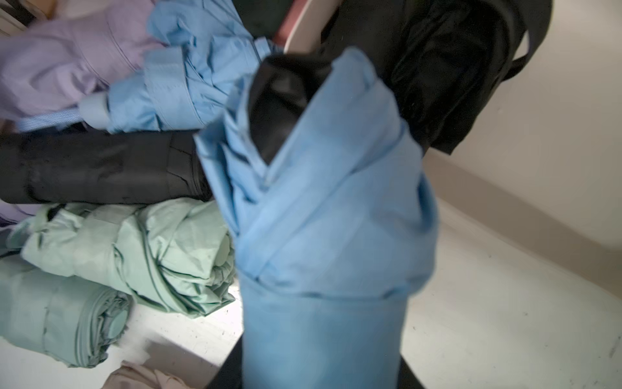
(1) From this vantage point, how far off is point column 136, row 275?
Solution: It's about 15.9 centimeters away.
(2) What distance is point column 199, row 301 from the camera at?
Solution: Depth: 16.2 centimeters.
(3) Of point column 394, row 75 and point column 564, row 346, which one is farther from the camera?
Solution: Probably point column 564, row 346.
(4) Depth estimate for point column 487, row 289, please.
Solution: It's roughly 20.8 centimeters from the lens.
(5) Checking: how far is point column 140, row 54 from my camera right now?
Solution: About 18.1 centimeters from the camera.
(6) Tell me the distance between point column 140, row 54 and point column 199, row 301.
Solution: approx 19.3 centimeters
